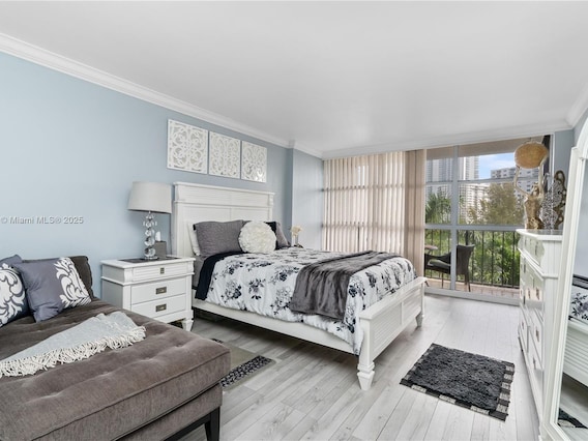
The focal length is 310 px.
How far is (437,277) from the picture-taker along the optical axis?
5.27m

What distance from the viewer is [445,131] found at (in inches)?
181

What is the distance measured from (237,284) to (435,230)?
12.2ft

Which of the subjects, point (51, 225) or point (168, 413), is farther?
point (51, 225)

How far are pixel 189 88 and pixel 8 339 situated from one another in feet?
8.47

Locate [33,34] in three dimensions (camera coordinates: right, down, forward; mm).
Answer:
(-1952, -1391, 2220)

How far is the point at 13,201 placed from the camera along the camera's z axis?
231 centimetres

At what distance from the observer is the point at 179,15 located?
1997mm

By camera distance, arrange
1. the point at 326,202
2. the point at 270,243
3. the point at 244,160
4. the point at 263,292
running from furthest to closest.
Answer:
1. the point at 326,202
2. the point at 244,160
3. the point at 270,243
4. the point at 263,292

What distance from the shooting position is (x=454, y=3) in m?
1.90

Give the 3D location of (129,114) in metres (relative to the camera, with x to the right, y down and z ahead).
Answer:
(-1.68, -1.09, 3.08)

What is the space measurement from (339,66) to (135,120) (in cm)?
211

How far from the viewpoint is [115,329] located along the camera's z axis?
1616 millimetres

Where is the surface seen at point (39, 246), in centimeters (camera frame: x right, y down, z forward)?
(-210, 22, 245)

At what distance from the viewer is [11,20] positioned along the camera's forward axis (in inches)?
80.8

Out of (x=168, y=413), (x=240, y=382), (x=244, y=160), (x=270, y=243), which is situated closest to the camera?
(x=168, y=413)

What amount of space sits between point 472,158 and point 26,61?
18.3 ft

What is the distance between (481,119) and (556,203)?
1489 mm

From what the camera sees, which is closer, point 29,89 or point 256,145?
point 29,89

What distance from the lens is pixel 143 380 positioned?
125cm

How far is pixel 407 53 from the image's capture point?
8.07 ft

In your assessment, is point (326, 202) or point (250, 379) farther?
point (326, 202)

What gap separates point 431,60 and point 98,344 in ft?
9.92
